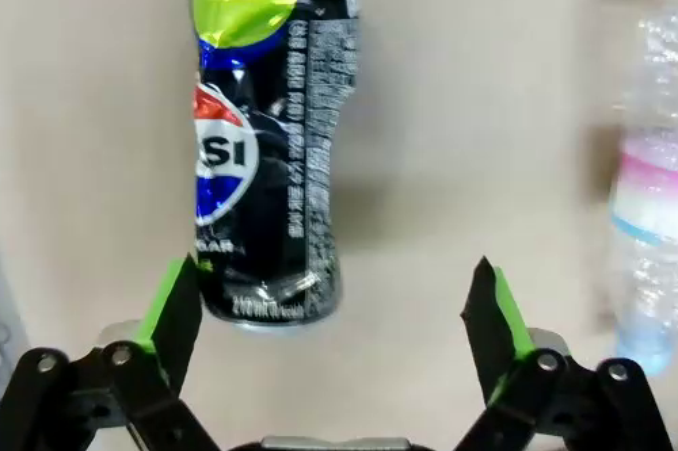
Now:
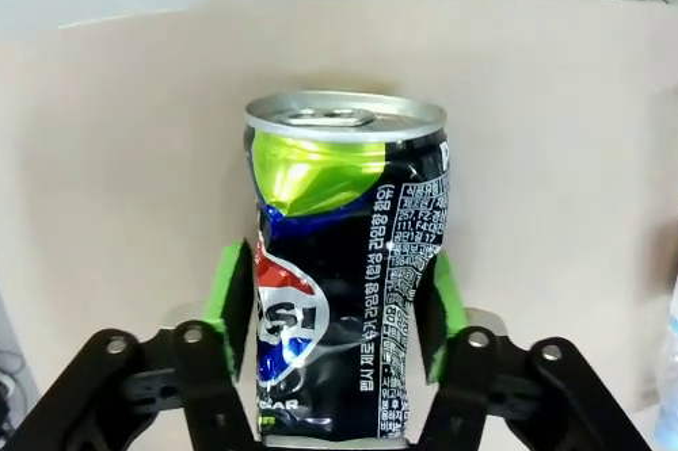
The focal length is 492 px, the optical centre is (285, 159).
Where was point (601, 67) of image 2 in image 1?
out of view
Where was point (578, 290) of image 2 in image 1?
[507, 181]
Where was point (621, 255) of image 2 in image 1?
[552, 152]
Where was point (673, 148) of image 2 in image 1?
[598, 51]
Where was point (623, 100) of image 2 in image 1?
out of view
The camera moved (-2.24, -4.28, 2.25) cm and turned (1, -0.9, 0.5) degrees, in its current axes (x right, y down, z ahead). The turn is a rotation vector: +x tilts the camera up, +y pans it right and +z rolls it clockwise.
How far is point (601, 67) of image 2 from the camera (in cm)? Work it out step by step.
In image 1: out of view, so can't triangulate
Depth by eye ≈ 15.4 cm
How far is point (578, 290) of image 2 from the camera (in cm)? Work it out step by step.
In image 1: (507, 181)
Lens distortion: too large to triangulate
Depth by eye ≈ 17.8 cm
